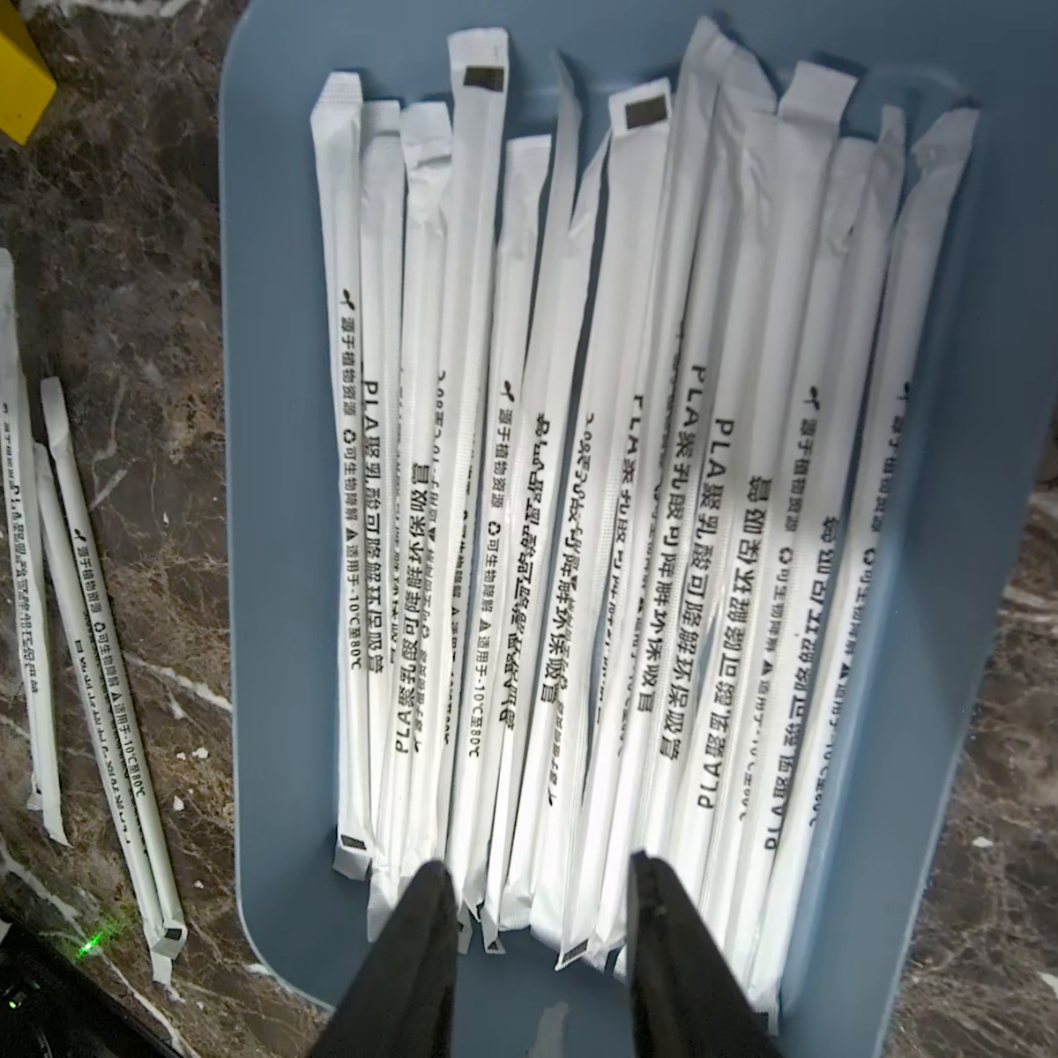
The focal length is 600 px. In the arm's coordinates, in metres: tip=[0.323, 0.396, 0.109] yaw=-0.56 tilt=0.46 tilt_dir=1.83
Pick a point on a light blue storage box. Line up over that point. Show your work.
Light blue storage box: at (1046, 60)
Going straight down, the gripper lands at: (638, 686)
Gap right in the picture ≈ 0.075 m
Gap up in the picture ≈ 0.129 m
Picture right, in the arm's axes = (cos(yaw), sin(yaw)) = (cos(-0.56), sin(-0.56)) = (0.847, -0.531)
Picture up, in the arm's axes = (-sin(yaw), cos(yaw)) = (0.531, 0.847)
Move = gap right × picture right + gap up × picture up = 0.075 × (0.847, -0.531) + 0.129 × (0.531, 0.847) = (0.132, 0.069) m
Target = tip + move = (0.323, 0.396) + (0.132, 0.069) = (0.455, 0.465) m
Length of the move = √(0.132² + 0.069²) = 0.149 m
Lined up before the move (within 0.02 m)? 0.149 ≥ 0.02, so no
